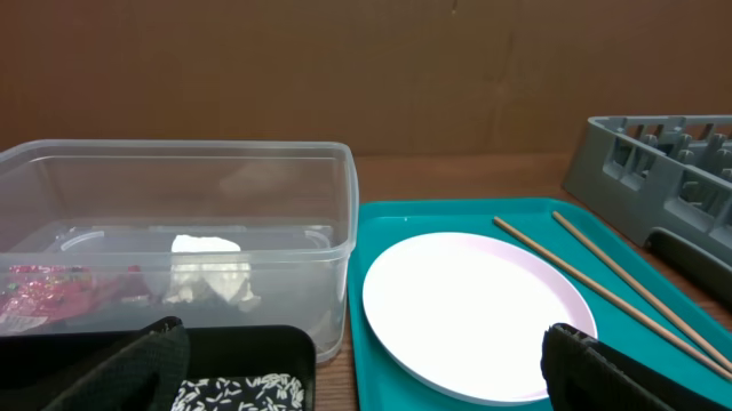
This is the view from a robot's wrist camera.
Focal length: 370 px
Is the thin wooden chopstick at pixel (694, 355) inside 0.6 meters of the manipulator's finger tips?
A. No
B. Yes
B
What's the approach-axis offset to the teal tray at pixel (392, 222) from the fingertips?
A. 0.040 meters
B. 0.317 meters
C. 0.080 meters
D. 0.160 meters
B
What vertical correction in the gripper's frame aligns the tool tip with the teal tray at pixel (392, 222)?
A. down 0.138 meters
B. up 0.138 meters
A
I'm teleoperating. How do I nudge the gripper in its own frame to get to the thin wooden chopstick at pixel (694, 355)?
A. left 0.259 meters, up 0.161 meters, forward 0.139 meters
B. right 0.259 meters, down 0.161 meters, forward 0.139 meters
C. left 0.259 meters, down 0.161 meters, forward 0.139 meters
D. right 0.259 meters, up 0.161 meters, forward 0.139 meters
B
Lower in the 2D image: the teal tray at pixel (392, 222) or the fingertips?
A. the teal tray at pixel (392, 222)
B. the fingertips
B
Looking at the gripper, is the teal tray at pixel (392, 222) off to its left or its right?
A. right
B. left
A
